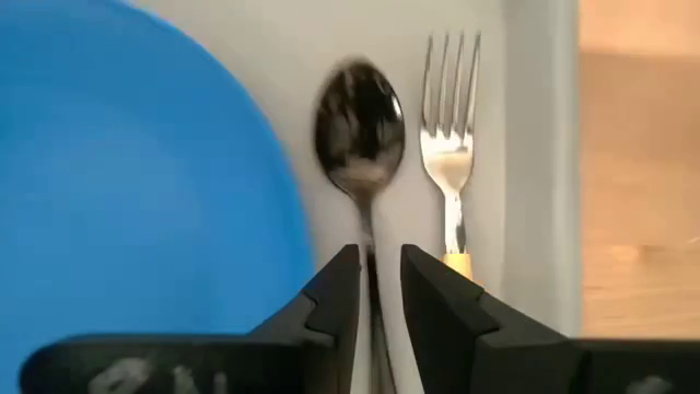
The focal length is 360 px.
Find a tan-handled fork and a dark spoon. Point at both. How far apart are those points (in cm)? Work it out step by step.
Tan-handled fork: pixel (451, 148), depth ≈ 16.9 cm
Dark spoon: pixel (359, 130), depth ≈ 15.4 cm
Difference across the image ≈ 4.4 cm
Depth difference = 16.9 − 15.4 = 1.5 cm
Distance = √(difference across the image² + depth difference²) = √(4.4² + 1.5²) = 4.6 cm
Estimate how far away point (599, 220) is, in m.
0.175
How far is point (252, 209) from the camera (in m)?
0.143
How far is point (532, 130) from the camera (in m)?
0.156
